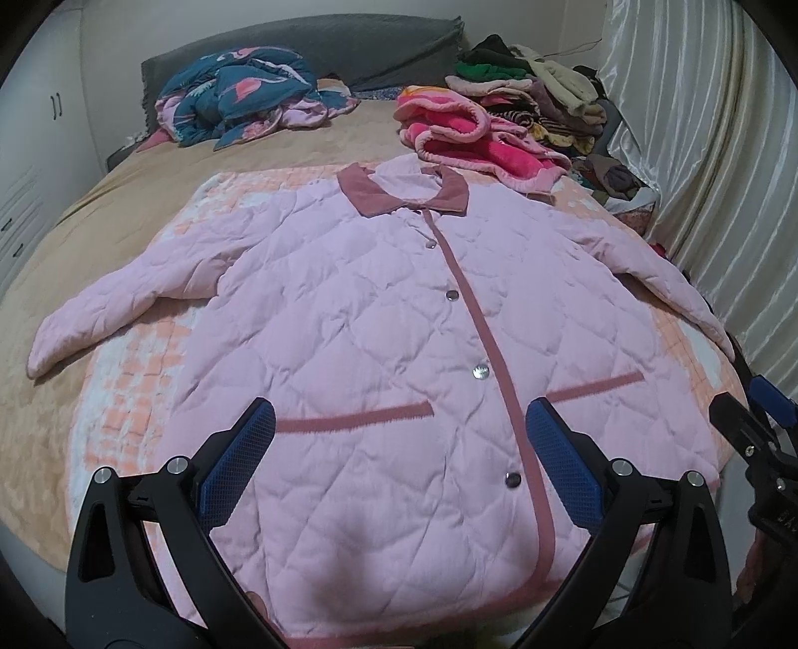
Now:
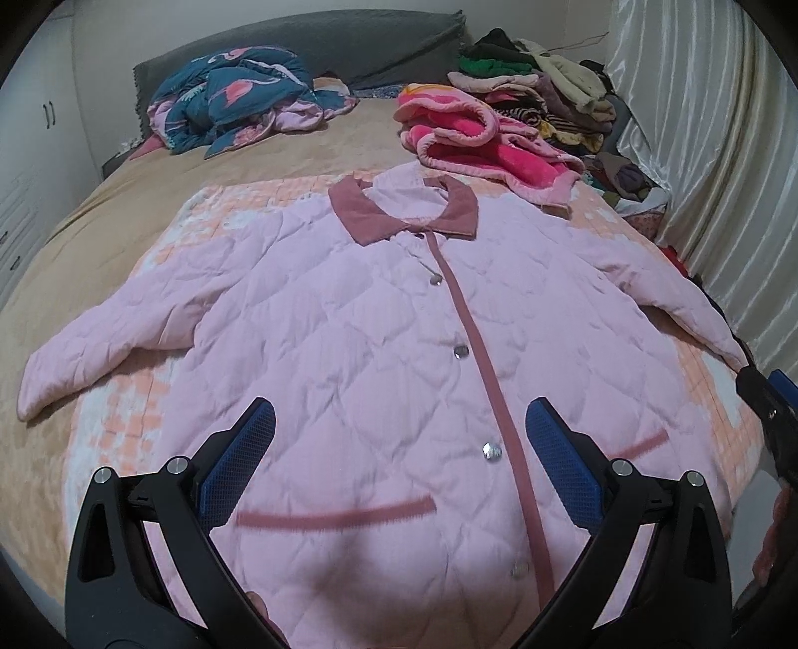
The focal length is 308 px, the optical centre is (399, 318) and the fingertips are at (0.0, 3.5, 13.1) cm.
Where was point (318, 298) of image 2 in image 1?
[330, 255]
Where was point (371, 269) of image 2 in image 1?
[375, 235]
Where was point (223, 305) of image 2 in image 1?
[246, 260]
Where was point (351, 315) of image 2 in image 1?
[359, 268]
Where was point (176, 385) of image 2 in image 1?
[198, 327]
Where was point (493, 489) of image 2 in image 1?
[483, 399]
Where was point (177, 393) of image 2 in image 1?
[201, 330]
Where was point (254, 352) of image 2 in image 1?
[275, 293]
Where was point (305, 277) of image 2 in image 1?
[319, 240]
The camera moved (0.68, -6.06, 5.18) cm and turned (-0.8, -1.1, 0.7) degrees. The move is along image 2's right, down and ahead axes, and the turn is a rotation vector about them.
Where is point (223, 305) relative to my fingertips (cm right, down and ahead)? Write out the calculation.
Match in image 1: (246, 260)
Lens distortion: too large to triangulate
Depth ~ 29.7 cm
Right of the camera ~ -19.2 cm
Down from the camera ~ -1.4 cm
From the fingertips = (right, down, depth) - fingertips = (-19.2, -1.4, 29.7) - (0.0, 3.5, 13.1) = (-19.2, -4.9, 16.6) cm
Would the fingertips close on that exact spot? no
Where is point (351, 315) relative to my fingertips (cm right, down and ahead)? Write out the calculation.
Match in image 1: (359, 268)
Lens distortion: small
With the camera's turn undone = (359, 268) rotated by (0.8, 1.1, -0.7) degrees = (364, 264)
Shift in y = 264 - 315 = -51 px
Pixels from centre = 264 - 318 = -54 px
Depth = (focal length * move down - pixels from centre * move ahead) / shift = (308 * (-6.06) - (-54) * 5.18) / (-51) = (-1866.48 - (-279.72)) / (-51) = -1586.76 / (-51) = 31.1 cm
Right of the camera = (x - centre x) * depth / focal length = (351 - 399) * 31.1 / 308 = -4.8 cm
Down from the camera = (y - centre y) * depth / focal length = (315 - 318) * 31.1 / 308 = -0.3 cm
From the fingertips = (right, down, depth) - fingertips = (-4.8, -0.3, 31.1) - (0.0, 3.5, 13.1) = (-4.8, -3.8, 18.0) cm
Would the fingertips close on that exact spot? no
